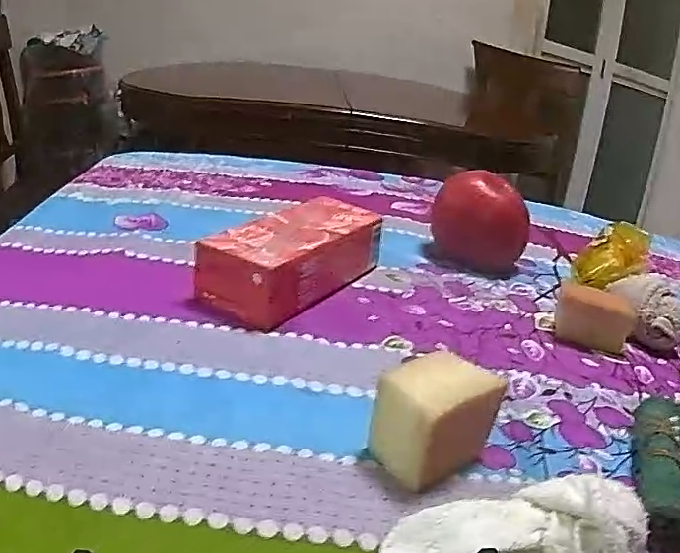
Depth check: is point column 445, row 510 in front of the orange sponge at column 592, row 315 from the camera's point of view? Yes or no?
Yes
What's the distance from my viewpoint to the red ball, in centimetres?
About 44.6 centimeters
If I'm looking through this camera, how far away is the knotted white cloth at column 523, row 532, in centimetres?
About 18.3 centimeters
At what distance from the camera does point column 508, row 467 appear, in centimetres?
About 25.2 centimeters
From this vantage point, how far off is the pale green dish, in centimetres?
This image doesn't seem to have a pale green dish in it.
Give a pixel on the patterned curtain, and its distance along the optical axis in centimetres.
I can't tell, because I don't see any patterned curtain.
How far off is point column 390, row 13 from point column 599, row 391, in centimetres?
About 213.5 centimeters
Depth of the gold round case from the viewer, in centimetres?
I don't see a gold round case.
